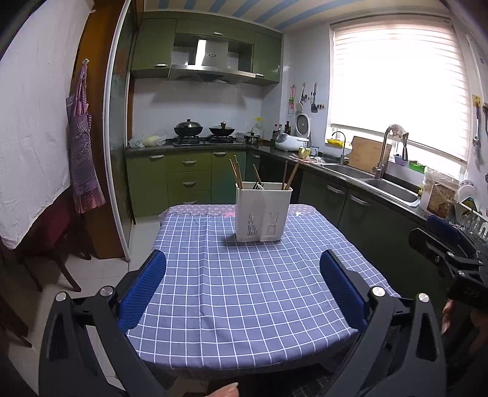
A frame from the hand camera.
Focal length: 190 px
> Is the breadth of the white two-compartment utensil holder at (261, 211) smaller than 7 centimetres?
No.
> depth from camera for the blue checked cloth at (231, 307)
31.3 centimetres.
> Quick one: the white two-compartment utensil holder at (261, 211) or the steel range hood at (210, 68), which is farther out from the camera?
The steel range hood.
